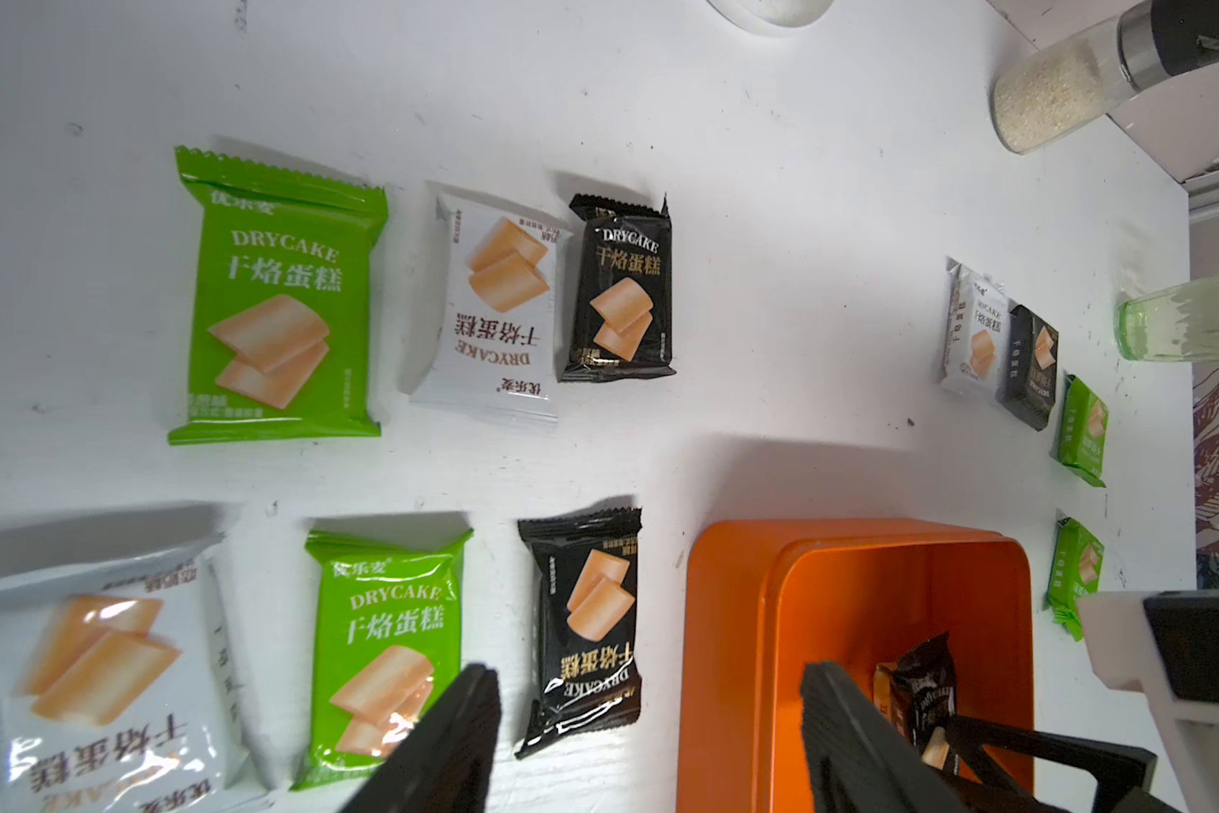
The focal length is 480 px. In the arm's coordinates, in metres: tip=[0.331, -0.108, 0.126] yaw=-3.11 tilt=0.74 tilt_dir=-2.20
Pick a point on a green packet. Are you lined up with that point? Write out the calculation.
Green packet: pixel (290, 226)
Where the gripper would land if lowered vertically: (515, 565)
Gap right in the image ≈ -0.077 m
Gap up in the image ≈ 0.109 m
Image right, in the arm's axes = (cos(yaw), sin(yaw)) = (cos(-3.11), sin(-3.11)) = (-1.000, -0.032)
Image up, in the arm's axes = (-sin(yaw), cos(yaw)) = (0.032, -1.000)
Move = gap right × image right + gap up × image up = -0.077 × (-1.000, -0.032) + 0.109 × (0.032, -1.000) = (0.080, -0.107) m
Goal = tip + move = (0.331, -0.108) + (0.080, -0.107) = (0.411, -0.215) m
Distance to move = √(0.080² + (-0.107)²) = 0.134 m
Lined up (within 0.02 m)? 0.134 ≥ 0.02, so no
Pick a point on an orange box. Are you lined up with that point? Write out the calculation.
Orange box: pixel (802, 591)
Where the gripper would land if lowered vertically: (515, 565)
Gap right in the image ≈ 0.153 m
Gap up in the image ≈ -0.029 m
Image right, in the arm's axes = (cos(yaw), sin(yaw)) = (cos(-3.11), sin(-3.11)) = (-1.000, -0.032)
Image up, in the arm's axes = (-sin(yaw), cos(yaw)) = (0.032, -1.000)
Move = gap right × image right + gap up × image up = 0.153 × (-1.000, -0.032) + (-0.029) × (0.032, -1.000) = (-0.154, 0.024) m
Goal = tip + move = (0.331, -0.108) + (-0.154, 0.024) = (0.177, -0.084) m
Distance to move = √((-0.154)² + 0.024²) = 0.156 m
Lined up (within 0.02 m)? 0.156 ≥ 0.02, so no
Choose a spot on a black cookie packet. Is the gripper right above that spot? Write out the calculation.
Black cookie packet: pixel (1032, 364)
Where the gripper would land if lowered vertically: (515, 565)
Gap right in the image ≈ 0.377 m
Gap up in the image ≈ 0.103 m
Image right, in the arm's axes = (cos(yaw), sin(yaw)) = (cos(-3.11), sin(-3.11)) = (-1.000, -0.032)
Image up, in the arm's axes = (-sin(yaw), cos(yaw)) = (0.032, -1.000)
Move = gap right × image right + gap up × image up = 0.377 × (-1.000, -0.032) + 0.103 × (0.032, -1.000) = (-0.374, -0.115) m
Goal = tip + move = (0.331, -0.108) + (-0.374, -0.115) = (-0.043, -0.223) m
Distance to move = √((-0.374)² + (-0.115)²) = 0.391 m
Lined up (within 0.02 m)? 0.391 ≥ 0.02, so no
